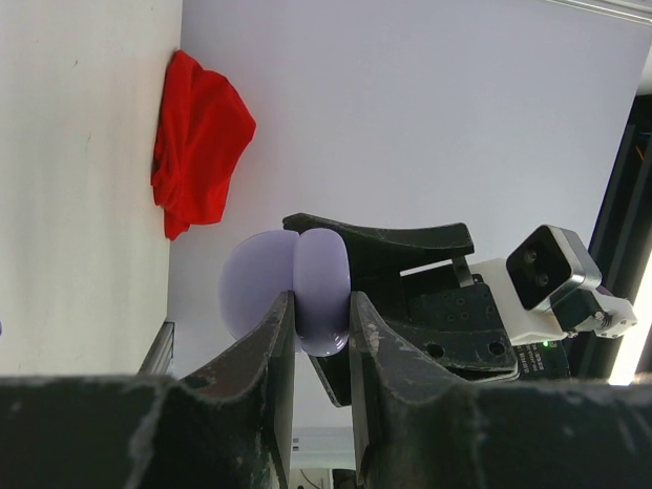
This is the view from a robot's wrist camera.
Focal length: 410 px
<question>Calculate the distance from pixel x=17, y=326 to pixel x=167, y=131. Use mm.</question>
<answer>357</answer>
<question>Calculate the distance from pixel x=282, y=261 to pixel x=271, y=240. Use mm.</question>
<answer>10</answer>
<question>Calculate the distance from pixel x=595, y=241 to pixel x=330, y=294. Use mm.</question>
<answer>2500</answer>
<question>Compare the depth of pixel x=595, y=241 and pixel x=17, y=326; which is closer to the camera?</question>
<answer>pixel x=17, y=326</answer>
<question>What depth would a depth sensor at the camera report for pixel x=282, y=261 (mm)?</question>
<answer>155</answer>
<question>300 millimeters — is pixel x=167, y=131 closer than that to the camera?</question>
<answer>no</answer>
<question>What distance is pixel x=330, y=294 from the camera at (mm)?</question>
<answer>136</answer>
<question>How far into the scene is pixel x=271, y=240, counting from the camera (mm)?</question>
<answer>159</answer>
